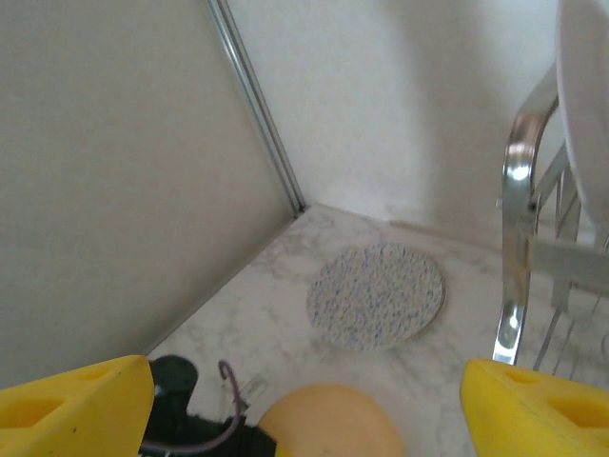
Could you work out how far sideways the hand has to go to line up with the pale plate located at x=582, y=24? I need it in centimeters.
17.6 centimeters to the right
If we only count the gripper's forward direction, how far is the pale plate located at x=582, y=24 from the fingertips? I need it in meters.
0.205 meters
